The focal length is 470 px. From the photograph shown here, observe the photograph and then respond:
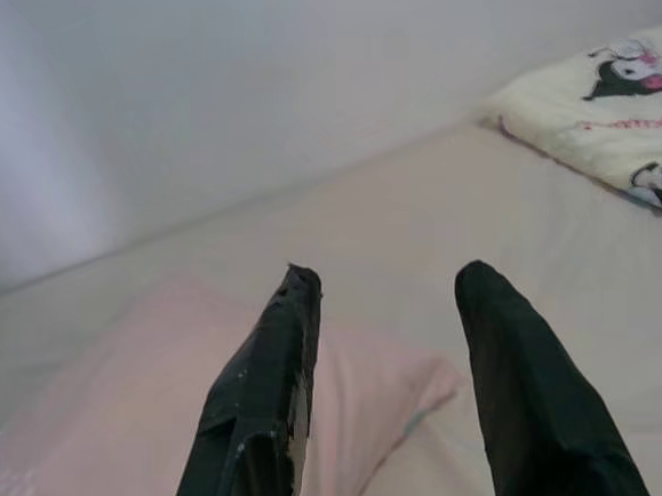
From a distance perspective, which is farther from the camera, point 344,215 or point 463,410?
point 344,215

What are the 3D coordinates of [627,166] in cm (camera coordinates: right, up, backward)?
(45.5, 12.6, -70.0)

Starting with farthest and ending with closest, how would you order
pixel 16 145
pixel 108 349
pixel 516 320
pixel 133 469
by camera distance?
pixel 16 145 → pixel 108 349 → pixel 133 469 → pixel 516 320

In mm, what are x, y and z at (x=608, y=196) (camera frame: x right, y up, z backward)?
(443, 83, -729)

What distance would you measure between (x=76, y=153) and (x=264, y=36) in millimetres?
388

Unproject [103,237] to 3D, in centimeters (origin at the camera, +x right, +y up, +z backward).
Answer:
(-43.2, 2.1, -89.4)

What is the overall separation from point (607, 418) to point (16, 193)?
96.3 centimetres

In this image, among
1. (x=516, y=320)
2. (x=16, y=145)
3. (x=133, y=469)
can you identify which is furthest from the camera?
(x=16, y=145)

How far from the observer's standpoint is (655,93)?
831 mm

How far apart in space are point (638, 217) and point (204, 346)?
63.5 cm

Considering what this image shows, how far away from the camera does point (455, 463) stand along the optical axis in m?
0.46

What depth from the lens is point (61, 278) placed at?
879 millimetres

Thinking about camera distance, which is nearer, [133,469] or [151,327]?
[133,469]

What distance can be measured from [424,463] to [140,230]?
0.69m

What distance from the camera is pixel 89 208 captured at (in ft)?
2.83

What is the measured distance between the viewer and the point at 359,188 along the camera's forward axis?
0.89 meters

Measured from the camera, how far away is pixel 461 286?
109 mm

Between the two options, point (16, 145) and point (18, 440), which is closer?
point (18, 440)

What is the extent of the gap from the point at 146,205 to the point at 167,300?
43.4 cm

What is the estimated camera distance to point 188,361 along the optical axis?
413 millimetres

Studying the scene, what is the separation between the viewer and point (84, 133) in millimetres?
806

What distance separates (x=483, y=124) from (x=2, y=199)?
93.2cm

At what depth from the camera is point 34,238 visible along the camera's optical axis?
0.86 meters
